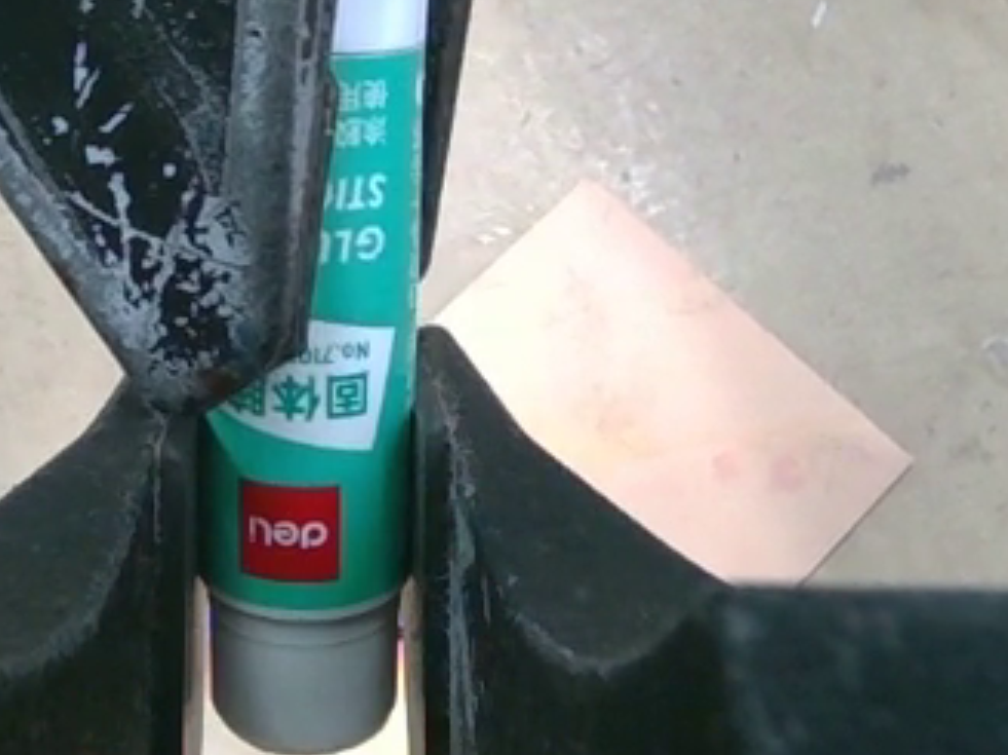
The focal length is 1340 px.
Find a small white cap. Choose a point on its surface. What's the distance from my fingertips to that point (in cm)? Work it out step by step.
Where the fingertips would meet: at (306, 447), depth: about 14.8 cm
Small white cap: at (303, 670), depth: about 11.5 cm
Ahead = object depth - fingertip depth = 11.5 - 14.8 = -3.3 cm
Right of the fingertips: about 0.0 cm
Down from the fingertips: about 1.4 cm
Straight-line distance = sqrt(ahead^2 + right^2 + down^2) = sqrt((-3.3)^2 + 0.0^2 + 1.4^2) = 3.6 cm
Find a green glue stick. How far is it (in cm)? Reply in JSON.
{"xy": [303, 466], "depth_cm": 11.1}
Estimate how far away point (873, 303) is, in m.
0.358
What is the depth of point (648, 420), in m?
0.348
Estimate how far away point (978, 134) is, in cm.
37.5
